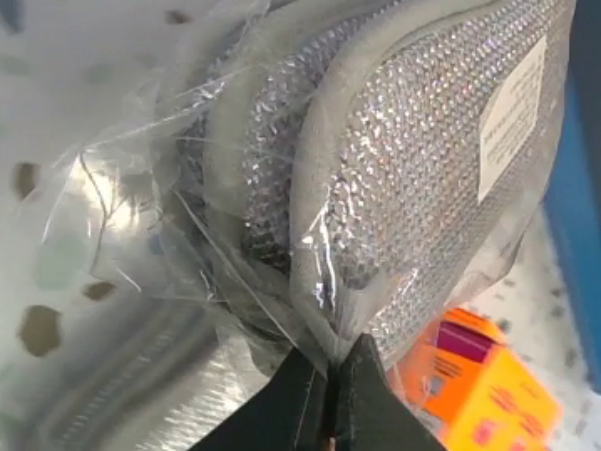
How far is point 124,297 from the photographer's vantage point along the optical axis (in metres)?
0.276

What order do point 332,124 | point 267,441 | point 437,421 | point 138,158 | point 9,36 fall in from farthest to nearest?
point 437,421, point 138,158, point 9,36, point 332,124, point 267,441

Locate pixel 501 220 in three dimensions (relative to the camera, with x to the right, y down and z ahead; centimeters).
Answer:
(5.4, -0.1, 17.2)

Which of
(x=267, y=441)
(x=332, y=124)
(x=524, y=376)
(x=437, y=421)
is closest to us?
(x=267, y=441)

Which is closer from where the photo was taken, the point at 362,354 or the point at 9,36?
the point at 362,354

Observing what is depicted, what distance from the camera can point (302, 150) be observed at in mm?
119

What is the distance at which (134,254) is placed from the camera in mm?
273

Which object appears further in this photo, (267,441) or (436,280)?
(436,280)

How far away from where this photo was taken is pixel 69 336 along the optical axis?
0.265 metres

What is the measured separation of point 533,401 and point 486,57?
266 millimetres

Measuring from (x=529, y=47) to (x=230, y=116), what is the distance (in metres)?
0.083

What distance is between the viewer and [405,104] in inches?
5.05

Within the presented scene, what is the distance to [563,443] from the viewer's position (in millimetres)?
627

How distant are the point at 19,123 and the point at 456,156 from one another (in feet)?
0.522

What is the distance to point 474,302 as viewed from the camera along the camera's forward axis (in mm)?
450

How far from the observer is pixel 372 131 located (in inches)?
4.87

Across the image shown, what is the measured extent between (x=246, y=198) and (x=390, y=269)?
0.034 metres

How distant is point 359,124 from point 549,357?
0.502 meters

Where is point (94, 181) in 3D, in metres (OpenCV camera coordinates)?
(-0.076, -0.016, 0.254)

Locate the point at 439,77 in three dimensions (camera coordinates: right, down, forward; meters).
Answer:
(0.029, -0.031, 0.134)

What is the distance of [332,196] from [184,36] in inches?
6.55

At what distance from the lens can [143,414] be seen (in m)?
0.241
